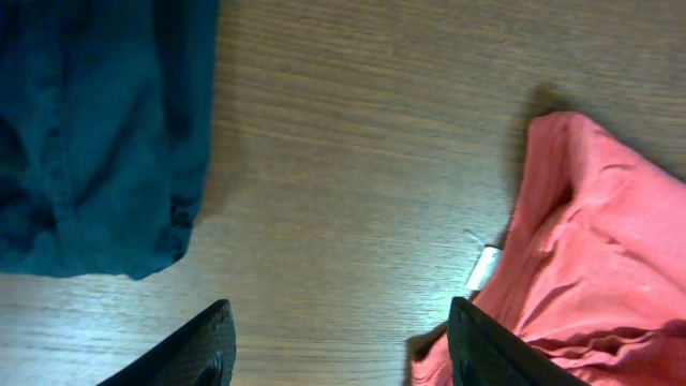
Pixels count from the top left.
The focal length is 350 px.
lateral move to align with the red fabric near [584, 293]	Right 16 centimeters.
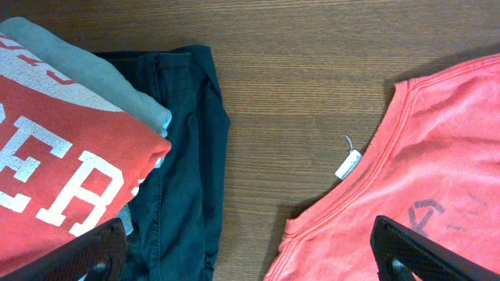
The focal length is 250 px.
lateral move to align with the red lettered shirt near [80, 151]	Left 11 centimeters.
